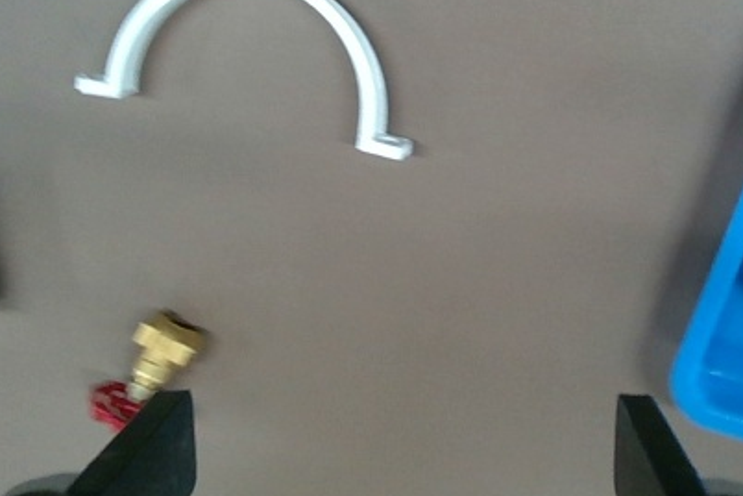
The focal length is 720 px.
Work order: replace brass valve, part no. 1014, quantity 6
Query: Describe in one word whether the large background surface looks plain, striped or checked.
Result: plain
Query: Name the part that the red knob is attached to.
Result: a brass valve fitting
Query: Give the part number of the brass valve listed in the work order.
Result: The part number of the brass valve is 1014.
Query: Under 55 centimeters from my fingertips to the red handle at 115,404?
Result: yep
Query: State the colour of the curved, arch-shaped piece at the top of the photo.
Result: white or light grey
